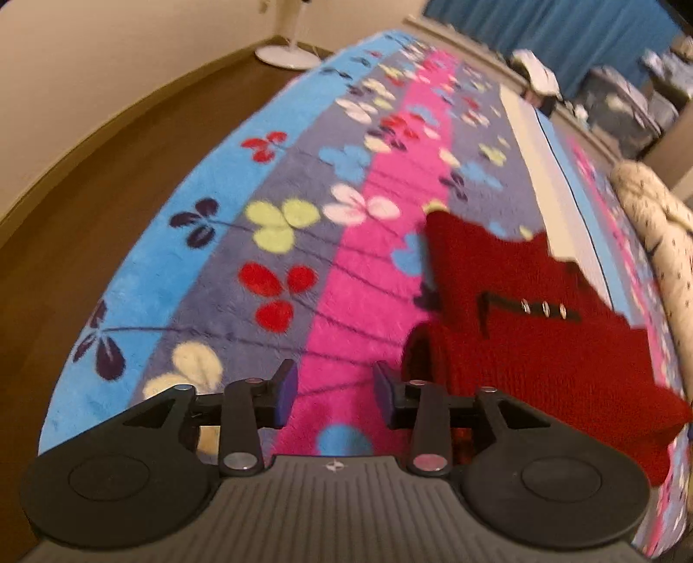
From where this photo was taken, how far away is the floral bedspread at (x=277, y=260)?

25.4 cm.

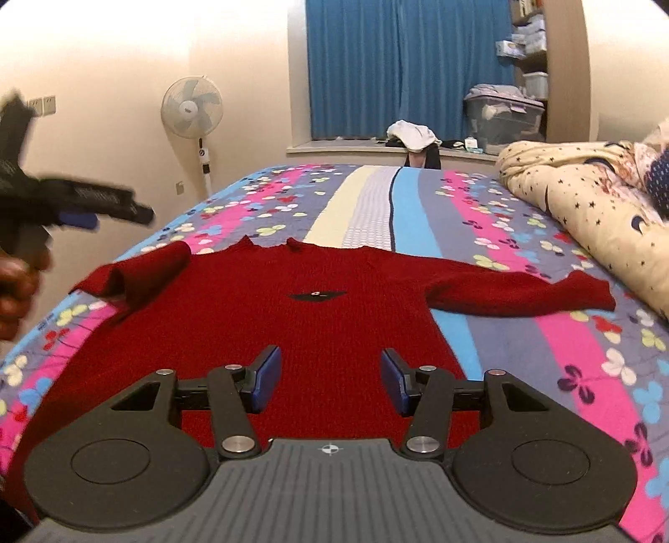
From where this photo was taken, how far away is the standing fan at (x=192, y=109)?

163.3 cm.

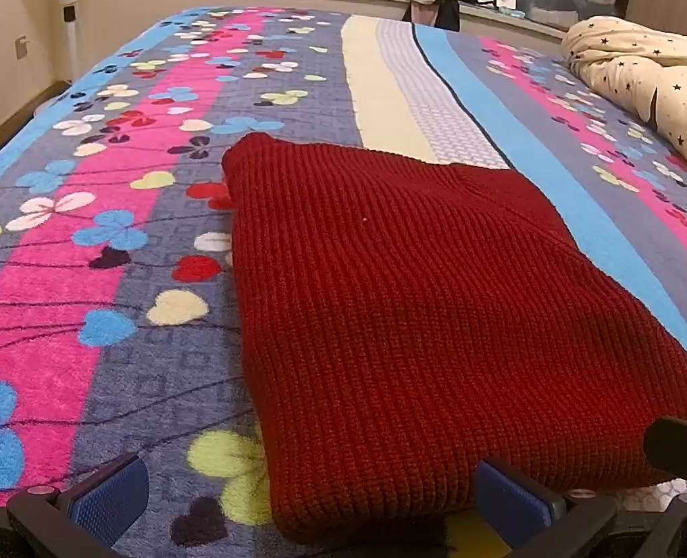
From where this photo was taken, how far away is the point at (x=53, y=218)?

39.6 cm.

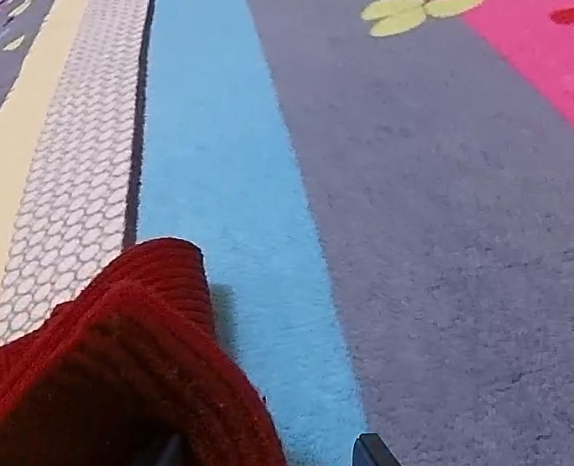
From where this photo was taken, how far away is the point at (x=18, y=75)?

69.6 cm.

